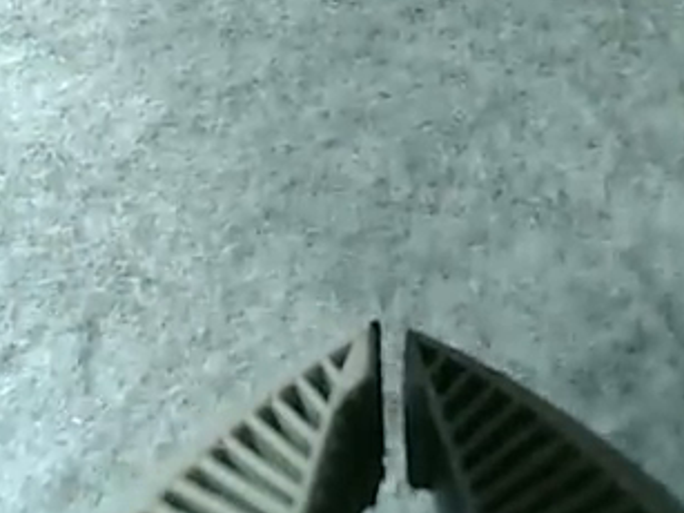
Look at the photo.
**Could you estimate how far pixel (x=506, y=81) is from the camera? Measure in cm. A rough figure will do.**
20 cm

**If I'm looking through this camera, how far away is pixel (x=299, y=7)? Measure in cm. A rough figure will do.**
23 cm

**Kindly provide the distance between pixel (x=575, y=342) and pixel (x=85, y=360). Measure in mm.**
100 mm

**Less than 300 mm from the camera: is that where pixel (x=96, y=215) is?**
yes

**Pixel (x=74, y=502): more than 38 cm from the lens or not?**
no

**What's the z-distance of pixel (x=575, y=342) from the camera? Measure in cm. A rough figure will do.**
18 cm

